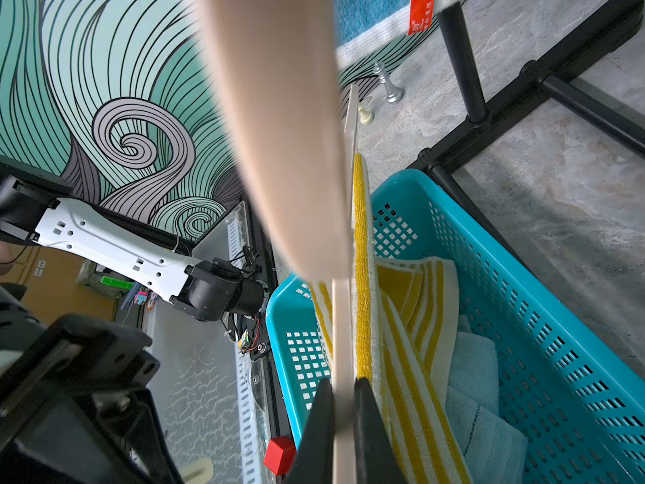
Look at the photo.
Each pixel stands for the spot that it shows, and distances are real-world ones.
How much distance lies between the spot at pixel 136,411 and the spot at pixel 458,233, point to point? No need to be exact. 287 millimetres
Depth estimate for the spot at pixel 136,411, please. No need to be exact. 169 millimetres
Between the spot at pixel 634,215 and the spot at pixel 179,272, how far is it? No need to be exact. 558 millimetres
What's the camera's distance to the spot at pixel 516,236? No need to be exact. 307 millimetres
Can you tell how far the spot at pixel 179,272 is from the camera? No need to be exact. 428 millimetres
